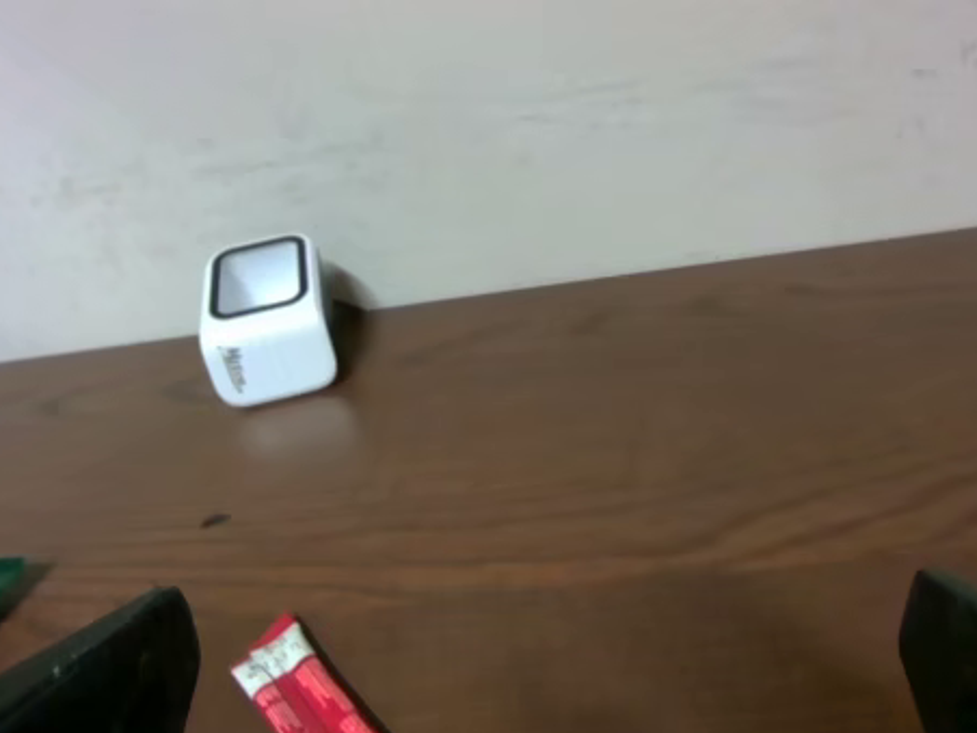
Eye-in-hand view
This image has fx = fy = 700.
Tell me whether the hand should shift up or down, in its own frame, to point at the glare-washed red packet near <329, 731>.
Down.
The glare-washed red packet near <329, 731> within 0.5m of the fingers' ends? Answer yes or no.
Yes.
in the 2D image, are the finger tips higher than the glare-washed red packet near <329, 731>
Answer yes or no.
Yes.
